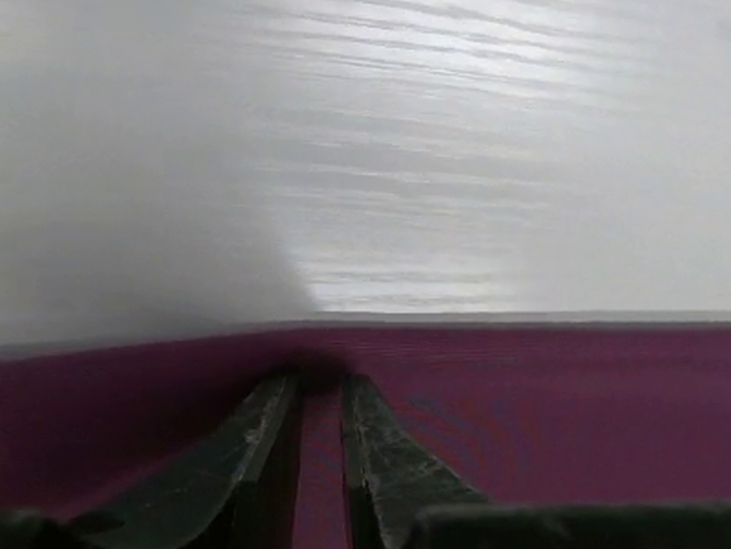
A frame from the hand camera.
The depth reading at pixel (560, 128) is 6 inches.
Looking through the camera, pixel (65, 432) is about 5 inches away.
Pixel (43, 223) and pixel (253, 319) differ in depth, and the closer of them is pixel (43, 223).
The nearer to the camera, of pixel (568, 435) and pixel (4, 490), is pixel (4, 490).
